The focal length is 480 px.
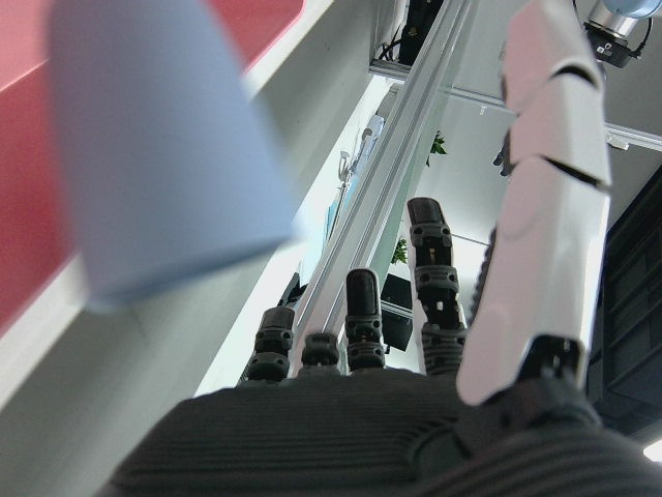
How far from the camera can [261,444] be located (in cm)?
8.7

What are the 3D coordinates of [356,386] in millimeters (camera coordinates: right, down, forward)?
(5, 29, 103)

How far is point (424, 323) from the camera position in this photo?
0.648 ft

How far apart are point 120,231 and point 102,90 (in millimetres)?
61

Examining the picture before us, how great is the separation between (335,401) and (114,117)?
14.6 centimetres

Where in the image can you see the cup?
[156,155]

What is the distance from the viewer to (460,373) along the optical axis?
0.303 ft

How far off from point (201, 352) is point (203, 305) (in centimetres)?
7.9

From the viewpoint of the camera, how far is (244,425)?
3.61 inches

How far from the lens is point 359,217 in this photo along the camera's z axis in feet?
1.566

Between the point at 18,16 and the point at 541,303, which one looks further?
the point at 18,16

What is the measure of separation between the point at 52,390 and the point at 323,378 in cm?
35.4

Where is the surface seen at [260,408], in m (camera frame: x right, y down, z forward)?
(-0.015, 0.032, 0.097)

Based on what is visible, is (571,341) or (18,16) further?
(18,16)

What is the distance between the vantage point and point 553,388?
7.7 centimetres

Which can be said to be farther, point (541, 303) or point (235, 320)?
point (235, 320)

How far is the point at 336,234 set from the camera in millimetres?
459

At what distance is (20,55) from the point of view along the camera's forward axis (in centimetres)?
25.7
